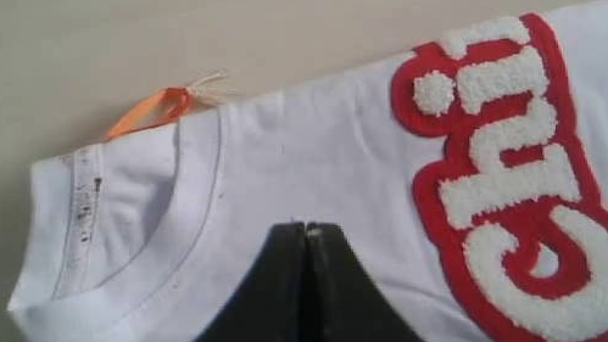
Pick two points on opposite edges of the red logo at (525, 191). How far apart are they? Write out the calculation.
Physical span ~ 8.4 cm
Endpoints: (428, 233), (588, 164)
Apparent span = sqrt((588 - 428)**2 + (233 - 164)**2) = 174 px
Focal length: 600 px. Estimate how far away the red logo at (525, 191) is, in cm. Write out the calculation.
Depth = focal length * physical span / apparent span = 600 * 8.4 / 174 = 29.0 cm
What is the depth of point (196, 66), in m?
0.311
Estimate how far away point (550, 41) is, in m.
0.297
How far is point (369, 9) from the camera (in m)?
0.335
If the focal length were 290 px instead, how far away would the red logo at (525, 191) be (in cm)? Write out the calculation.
Depth = focal length * physical span / apparent span = 290 * 8.4 / 174 = 14.0 cm
